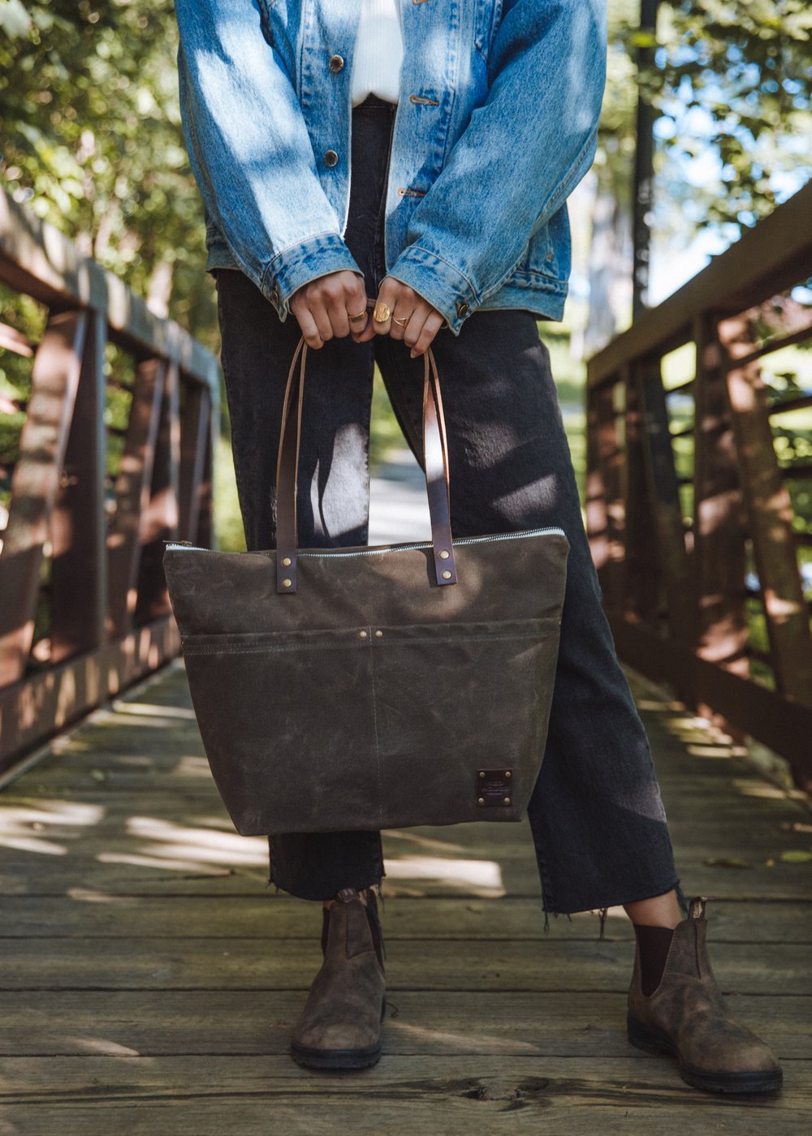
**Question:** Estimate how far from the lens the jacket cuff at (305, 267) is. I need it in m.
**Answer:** 1.9

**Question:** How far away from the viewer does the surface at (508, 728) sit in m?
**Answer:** 1.9

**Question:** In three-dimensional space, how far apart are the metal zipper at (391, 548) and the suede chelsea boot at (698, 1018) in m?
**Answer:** 0.6

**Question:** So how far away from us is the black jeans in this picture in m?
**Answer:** 2.0

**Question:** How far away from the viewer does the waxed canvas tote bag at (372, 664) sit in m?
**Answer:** 1.9

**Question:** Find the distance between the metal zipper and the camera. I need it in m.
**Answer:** 1.9

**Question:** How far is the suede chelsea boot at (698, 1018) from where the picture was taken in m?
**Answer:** 1.9

